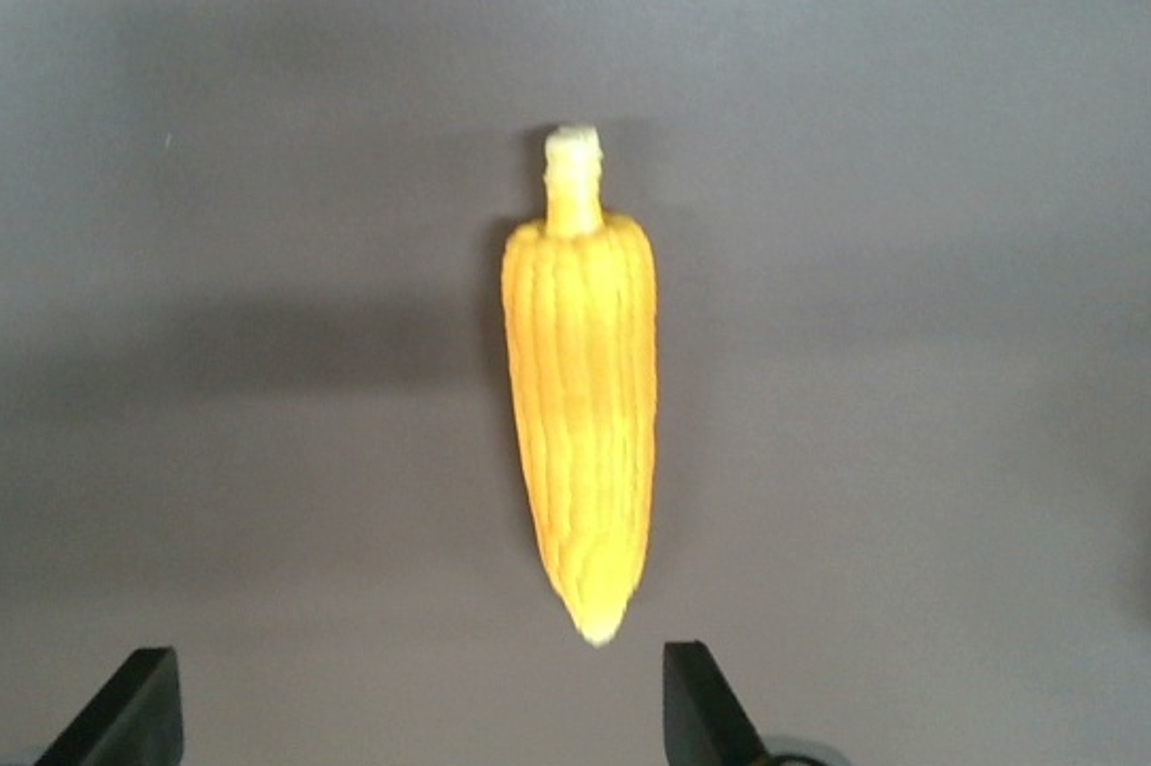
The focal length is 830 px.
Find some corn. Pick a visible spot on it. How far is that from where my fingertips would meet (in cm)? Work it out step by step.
Where the fingertips would meet: pixel (424, 654), depth ≈ 16.4 cm
Corn: pixel (580, 283), depth ≈ 26.3 cm
Ahead = object depth - fingertip depth = 26.3 - 16.4 = 9.9 cm
Right of the fingertips ≈ 4.3 cm
Down from the fingertips ≈ -8.3 cm
Distance = √(ahead² + right² + down²) = √(9.9² + 4.3² + (-8.3)²) = 13.6 cm
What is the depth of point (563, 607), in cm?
36.7
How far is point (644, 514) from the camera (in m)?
0.31
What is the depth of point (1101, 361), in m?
0.31
